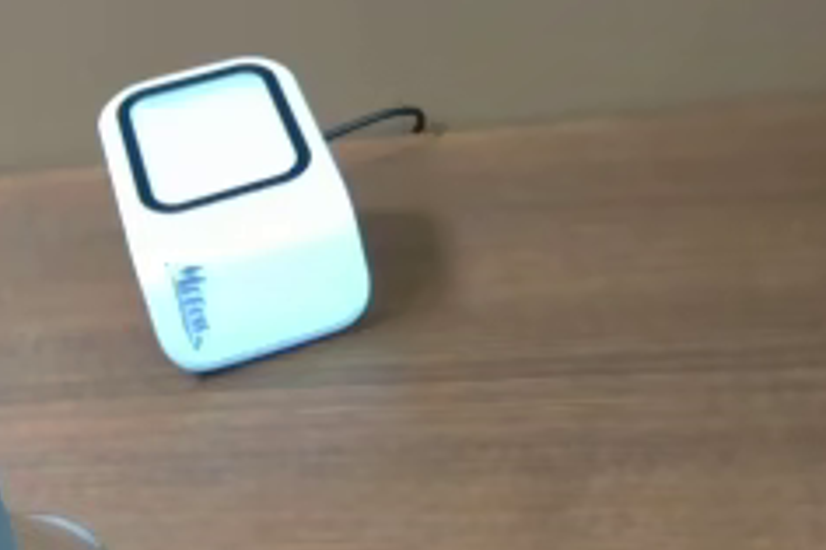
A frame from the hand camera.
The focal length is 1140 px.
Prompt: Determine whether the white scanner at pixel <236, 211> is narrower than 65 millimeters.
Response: Nope.

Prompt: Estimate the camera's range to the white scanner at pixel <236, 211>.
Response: It's about 453 millimeters away.

